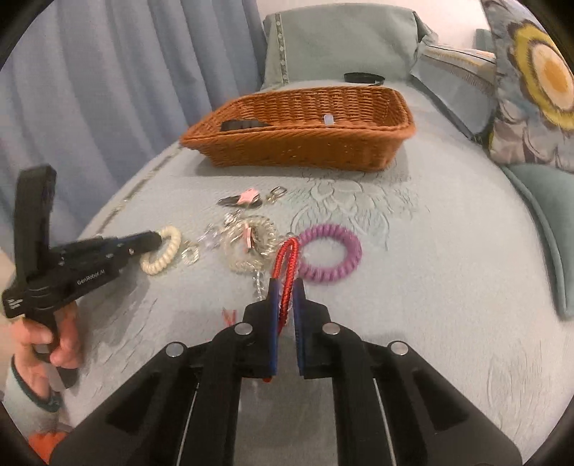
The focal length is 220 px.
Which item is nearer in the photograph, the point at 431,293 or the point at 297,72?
the point at 431,293

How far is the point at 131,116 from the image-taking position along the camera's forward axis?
1.437 feet

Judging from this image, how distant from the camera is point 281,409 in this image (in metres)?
0.097

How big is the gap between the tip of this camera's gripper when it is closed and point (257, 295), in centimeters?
3.2

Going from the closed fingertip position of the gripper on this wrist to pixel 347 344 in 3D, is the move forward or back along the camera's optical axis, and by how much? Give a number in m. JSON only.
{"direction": "back", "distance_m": 0.060}

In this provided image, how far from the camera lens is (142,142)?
1.660 feet

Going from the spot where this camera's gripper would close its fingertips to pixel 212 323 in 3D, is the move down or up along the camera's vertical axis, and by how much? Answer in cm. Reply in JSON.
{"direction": "down", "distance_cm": 2.9}

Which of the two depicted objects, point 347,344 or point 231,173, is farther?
point 231,173

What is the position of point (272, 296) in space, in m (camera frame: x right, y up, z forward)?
(-0.006, -0.030, 0.099)

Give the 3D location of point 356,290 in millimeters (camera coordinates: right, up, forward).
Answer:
(47, -39, 141)

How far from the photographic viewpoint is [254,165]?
0.917 feet

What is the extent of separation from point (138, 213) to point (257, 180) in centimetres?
18.9

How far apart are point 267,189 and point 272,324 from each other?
0.179 metres

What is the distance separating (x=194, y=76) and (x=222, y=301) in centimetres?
82.3

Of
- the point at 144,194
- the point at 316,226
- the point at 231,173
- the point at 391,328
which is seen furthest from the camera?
the point at 144,194

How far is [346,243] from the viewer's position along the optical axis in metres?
0.164

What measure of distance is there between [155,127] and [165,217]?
55.0 centimetres

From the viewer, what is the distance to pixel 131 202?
1.012 feet

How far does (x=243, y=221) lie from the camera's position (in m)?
0.204

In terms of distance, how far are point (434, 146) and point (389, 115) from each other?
90mm

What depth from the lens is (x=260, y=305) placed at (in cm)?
9.3

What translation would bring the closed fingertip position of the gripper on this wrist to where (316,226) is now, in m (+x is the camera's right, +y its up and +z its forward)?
(0.023, 0.041, 0.047)

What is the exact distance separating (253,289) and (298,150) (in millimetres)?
152

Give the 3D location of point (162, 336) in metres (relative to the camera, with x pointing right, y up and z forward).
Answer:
(-0.098, -0.082, 0.141)

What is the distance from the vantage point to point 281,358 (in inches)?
4.72

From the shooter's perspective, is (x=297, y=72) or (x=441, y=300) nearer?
(x=441, y=300)

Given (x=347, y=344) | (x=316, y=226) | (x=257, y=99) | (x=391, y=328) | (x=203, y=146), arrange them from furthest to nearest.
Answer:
(x=257, y=99) → (x=203, y=146) → (x=316, y=226) → (x=391, y=328) → (x=347, y=344)
